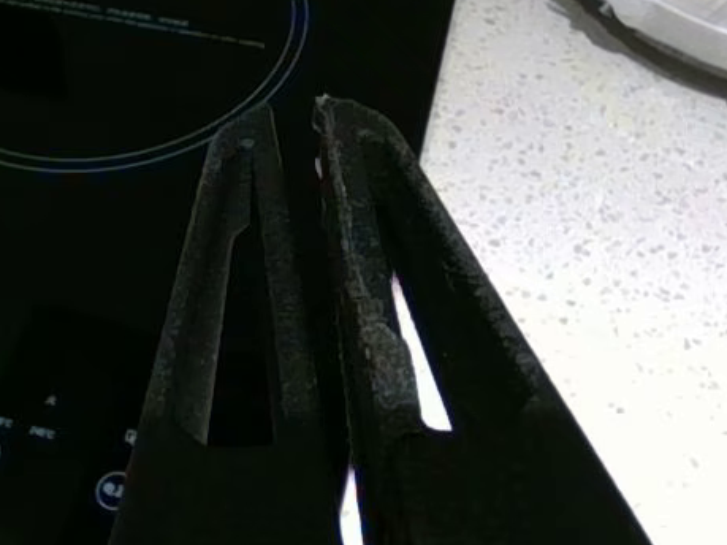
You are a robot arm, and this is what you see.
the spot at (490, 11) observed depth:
46 cm
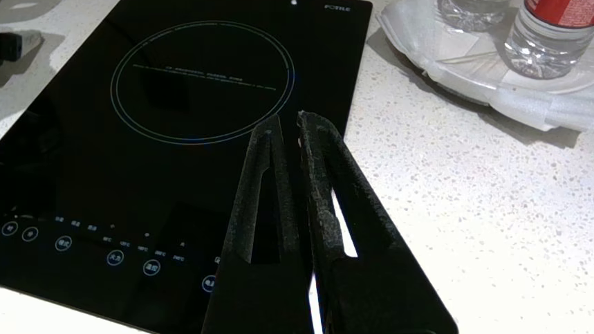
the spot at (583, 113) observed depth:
39 cm
